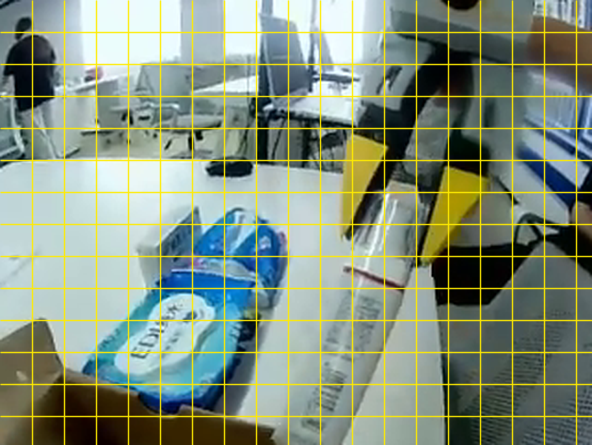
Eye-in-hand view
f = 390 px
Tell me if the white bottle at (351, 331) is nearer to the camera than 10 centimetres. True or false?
false
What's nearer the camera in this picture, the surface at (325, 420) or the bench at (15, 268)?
the surface at (325, 420)
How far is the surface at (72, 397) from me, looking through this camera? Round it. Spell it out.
twenty-one centimetres
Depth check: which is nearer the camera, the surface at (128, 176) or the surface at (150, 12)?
the surface at (128, 176)
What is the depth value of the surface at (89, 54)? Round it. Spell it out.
four hundred twenty-five centimetres
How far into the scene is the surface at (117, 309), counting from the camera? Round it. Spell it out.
forty centimetres
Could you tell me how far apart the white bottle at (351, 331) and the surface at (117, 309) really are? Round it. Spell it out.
thirty-four centimetres
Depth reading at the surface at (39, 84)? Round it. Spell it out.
two hundred fifty-one centimetres
